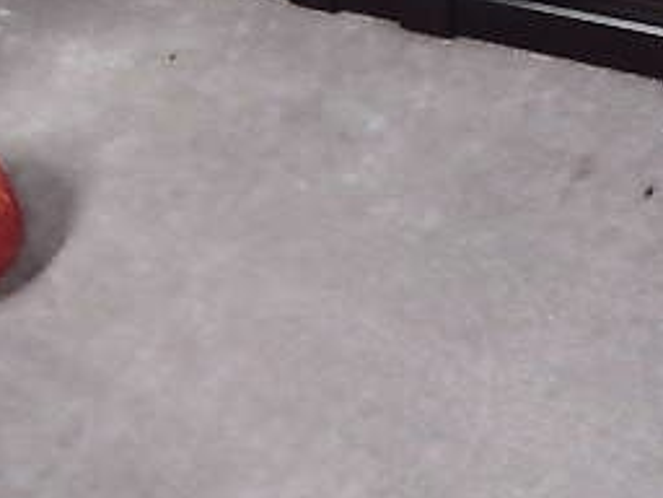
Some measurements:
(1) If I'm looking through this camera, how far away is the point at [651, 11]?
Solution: 46cm, roughly.
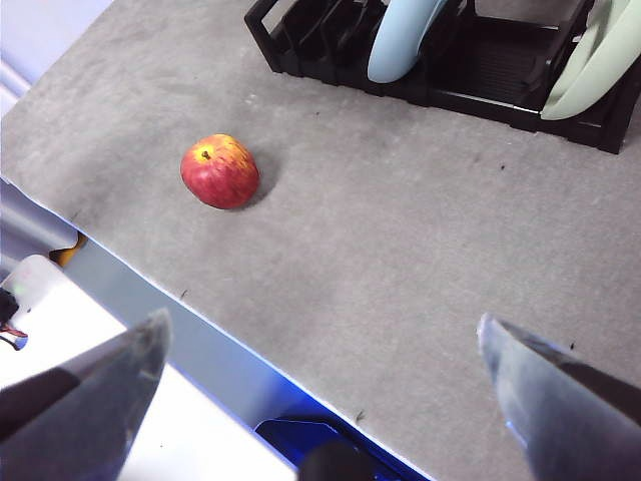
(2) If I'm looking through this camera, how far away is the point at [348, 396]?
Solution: 36cm, roughly.
